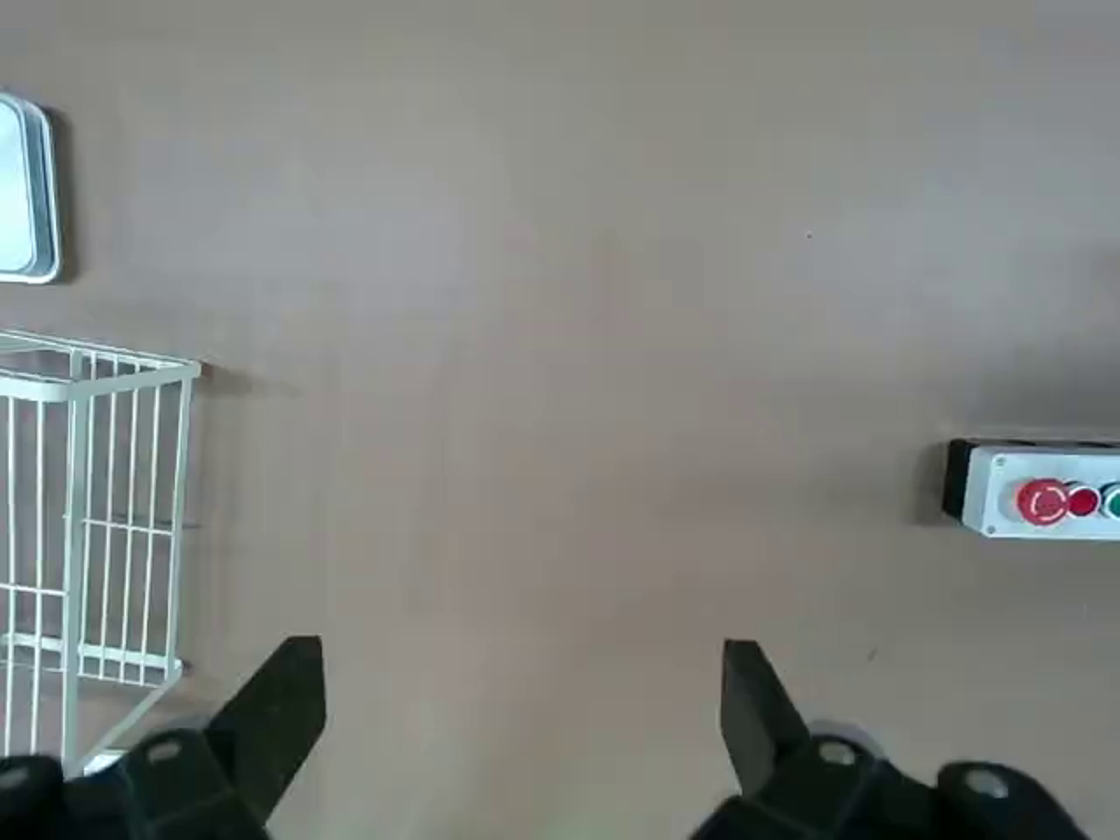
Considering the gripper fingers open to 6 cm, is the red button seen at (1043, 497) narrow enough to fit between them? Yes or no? Yes
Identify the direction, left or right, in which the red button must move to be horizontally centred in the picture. Left
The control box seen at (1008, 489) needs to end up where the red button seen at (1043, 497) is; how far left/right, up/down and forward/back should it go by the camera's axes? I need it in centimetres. Right by 1.8 cm, then down by 0.6 cm, then back by 1.5 cm
